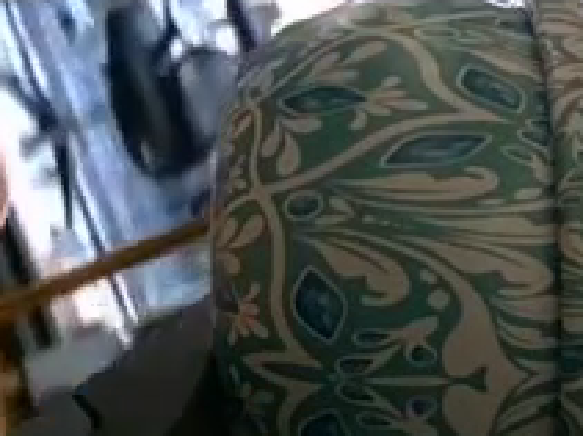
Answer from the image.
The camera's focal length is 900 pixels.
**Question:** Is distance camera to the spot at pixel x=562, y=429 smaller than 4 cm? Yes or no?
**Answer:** No.

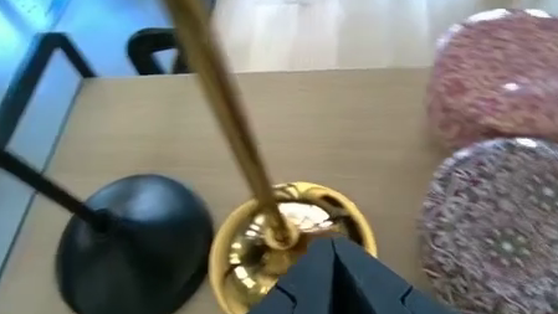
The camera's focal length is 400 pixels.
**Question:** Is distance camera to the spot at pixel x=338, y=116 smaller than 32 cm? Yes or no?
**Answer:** Yes.

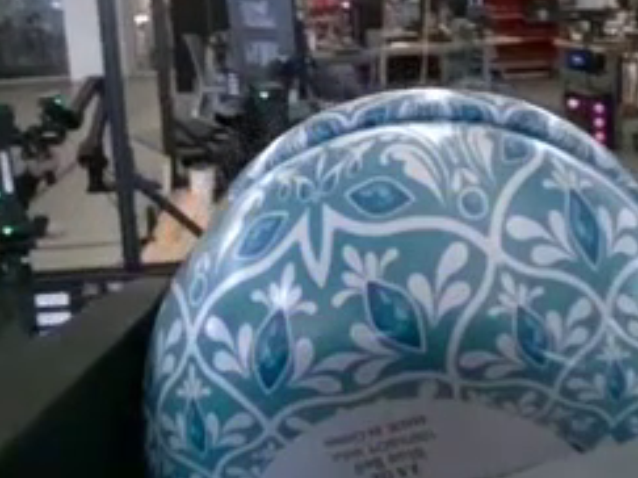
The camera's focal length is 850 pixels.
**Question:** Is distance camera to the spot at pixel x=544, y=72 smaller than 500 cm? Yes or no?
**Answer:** No.

